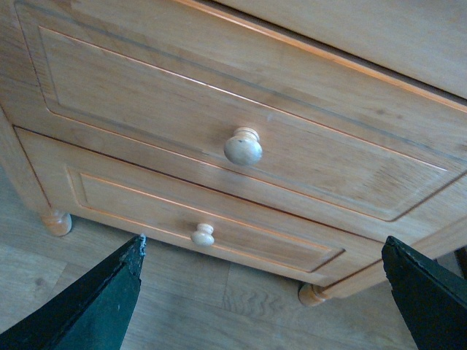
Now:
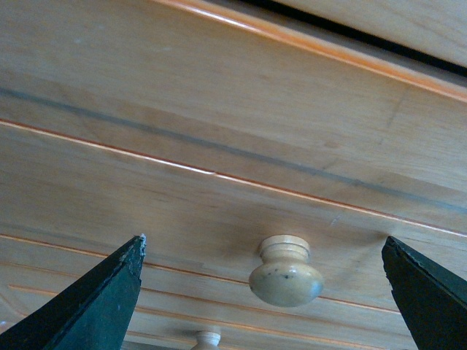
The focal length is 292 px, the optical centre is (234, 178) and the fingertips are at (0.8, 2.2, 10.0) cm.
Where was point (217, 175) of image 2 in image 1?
[209, 86]
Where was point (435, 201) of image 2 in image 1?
[314, 106]
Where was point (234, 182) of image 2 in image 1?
[217, 90]
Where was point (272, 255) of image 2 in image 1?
[236, 134]
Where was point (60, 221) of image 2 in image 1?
[127, 114]
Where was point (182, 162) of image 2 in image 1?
[193, 78]
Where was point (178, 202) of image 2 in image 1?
[190, 102]
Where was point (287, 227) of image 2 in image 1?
[246, 122]
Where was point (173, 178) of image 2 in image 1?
[189, 87]
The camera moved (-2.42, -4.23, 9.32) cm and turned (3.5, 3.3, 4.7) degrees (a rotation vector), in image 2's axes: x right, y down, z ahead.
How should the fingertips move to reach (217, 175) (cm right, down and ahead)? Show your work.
Same point in image 1: (209, 86)
Lens distortion: small
With the camera's turn undone = (209, 86) rotated by (-3.5, -3.3, -4.7) degrees = (186, 108)
Disparity in y = 108 - 175 = -67 px
Pixels from centre = 108 - 178 = -70 px
Depth = (focal length * move down - pixels from centre * move ahead) / disparity = (292 * (-4.23) - (-70) * 9.32) / (-67) = (-1235.16 - (-652.4)) / (-67) = -582.76 / (-67) = 8.7 cm
Right of the camera = (x - centre x) * depth / focal length = (217 - 234) * 8.7 / 292 = -0.5 cm
Down from the camera = (y - centre y) * depth / focal length = (175 - 178) * 8.7 / 292 = -0.1 cm
Offset = (right, down, depth) - fingertips = (-0.5, -0.1, 8.7) - (0.8, 2.2, 10.0) = (-1.3, -2.3, -1.3) cm
Would closing now pinch that exact spot? no
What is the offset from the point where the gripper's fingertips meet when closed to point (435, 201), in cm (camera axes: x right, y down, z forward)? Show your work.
Same point in image 1: (314, 106)
Lens distortion: small
With the camera's turn undone = (314, 106) rotated by (-3.5, -3.3, -4.7) degrees = (290, 120)
Disparity in x = 290 - 435 = -145 px
Pixels from centre = 290 - 234 = 56 px
Depth = (focal length * move right - pixels from centre * move ahead) / disparity = (292 * (-2.42) - 56 * 9.32) / (-145) = (-706.64 - 521.92) / (-145) = -1228.56 / (-145) = 8.5 cm
Right of the camera = (x - centre x) * depth / focal length = (435 - 234) * 8.5 / 292 = 5.9 cm
Down from the camera = (y - centre y) * depth / focal length = (201 - 178) * 8.5 / 292 = 0.7 cm
Offset = (right, down, depth) - fingertips = (5.9, 0.7, 8.5) - (0.8, 2.2, 10.0) = (5.1, -1.5, -1.5) cm
Would closing now pinch that exact spot? no
